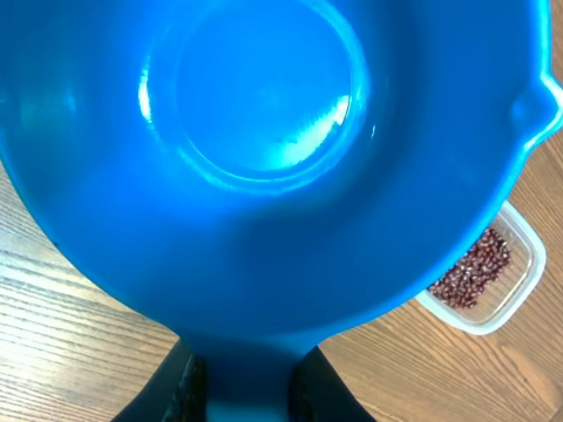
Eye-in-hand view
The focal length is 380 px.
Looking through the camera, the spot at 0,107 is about 2.5 in away.
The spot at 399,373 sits 19.4 in from the camera.
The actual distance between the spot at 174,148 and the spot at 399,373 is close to 19.0 in.
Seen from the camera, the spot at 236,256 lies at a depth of 3.8 in.
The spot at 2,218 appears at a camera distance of 10.4 in.
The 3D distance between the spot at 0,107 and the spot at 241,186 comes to 2.3 in.
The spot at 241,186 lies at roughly 4.2 in from the camera.
